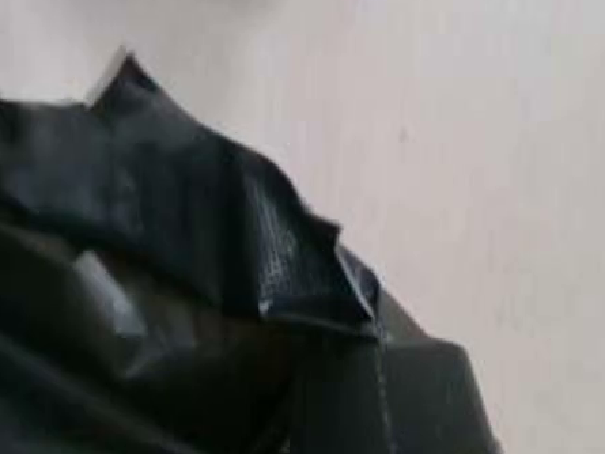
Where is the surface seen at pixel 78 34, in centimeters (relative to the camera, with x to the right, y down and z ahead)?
(-13.7, -8.7, 41.0)

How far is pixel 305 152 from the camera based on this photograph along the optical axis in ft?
1.420

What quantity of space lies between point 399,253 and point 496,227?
0.067 metres

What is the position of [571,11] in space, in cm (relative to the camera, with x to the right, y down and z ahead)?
(15.7, -9.4, 38.8)

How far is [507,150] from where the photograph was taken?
16.64 inches

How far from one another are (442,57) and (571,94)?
8.3 cm

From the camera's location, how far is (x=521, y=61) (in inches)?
15.79

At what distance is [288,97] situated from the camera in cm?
41.9

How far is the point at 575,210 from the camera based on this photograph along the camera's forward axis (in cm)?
43.6

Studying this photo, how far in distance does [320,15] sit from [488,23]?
3.94 inches

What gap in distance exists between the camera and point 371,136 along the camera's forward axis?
426 mm

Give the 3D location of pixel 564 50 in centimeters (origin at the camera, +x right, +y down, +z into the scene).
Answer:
(15.7, -7.9, 39.7)

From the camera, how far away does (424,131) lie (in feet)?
1.383

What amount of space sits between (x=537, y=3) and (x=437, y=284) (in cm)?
15.6

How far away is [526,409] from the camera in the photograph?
0.500 m

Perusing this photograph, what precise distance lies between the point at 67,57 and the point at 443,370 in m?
0.356

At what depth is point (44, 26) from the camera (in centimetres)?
40.8

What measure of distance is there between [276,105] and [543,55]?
0.164 m
